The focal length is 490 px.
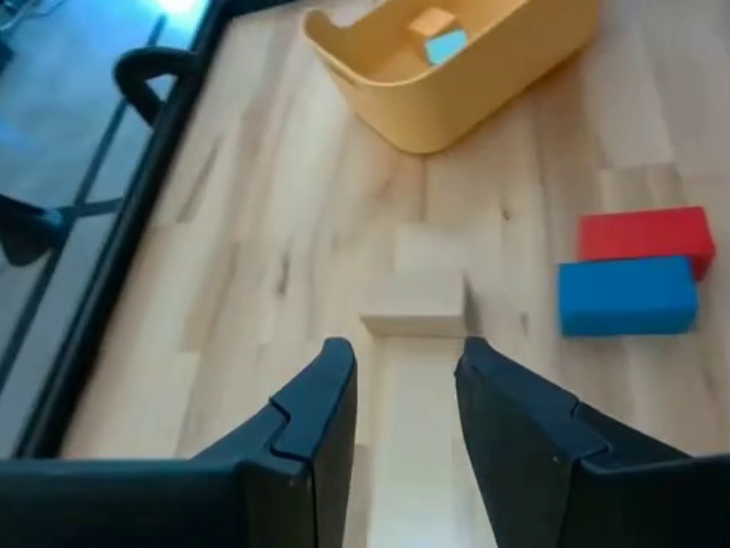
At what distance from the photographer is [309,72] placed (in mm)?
466

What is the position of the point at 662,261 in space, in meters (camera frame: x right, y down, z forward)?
(0.147, -0.006, 0.244)

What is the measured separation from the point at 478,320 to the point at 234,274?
182 millimetres

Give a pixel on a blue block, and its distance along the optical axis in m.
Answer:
(627, 294), 0.241 m

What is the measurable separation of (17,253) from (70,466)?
224.9cm

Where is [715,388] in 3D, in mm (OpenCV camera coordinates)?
(167, 55, 234)

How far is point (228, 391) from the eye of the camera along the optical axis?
1.037ft

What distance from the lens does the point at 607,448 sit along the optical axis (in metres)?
0.060

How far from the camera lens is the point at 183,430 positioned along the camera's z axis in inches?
12.28

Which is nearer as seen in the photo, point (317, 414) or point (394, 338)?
point (317, 414)

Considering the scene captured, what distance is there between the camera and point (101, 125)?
7.352ft

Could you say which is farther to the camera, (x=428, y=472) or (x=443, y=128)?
(x=443, y=128)

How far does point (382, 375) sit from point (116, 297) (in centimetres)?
23.5

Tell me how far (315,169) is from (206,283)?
0.124 metres

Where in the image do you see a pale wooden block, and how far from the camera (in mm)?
(411, 305), 275 mm

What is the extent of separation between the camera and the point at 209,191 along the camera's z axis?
1.385ft

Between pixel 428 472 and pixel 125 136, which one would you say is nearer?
pixel 428 472

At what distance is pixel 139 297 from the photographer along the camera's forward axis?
1.258 feet

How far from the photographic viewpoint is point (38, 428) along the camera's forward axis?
0.328 m
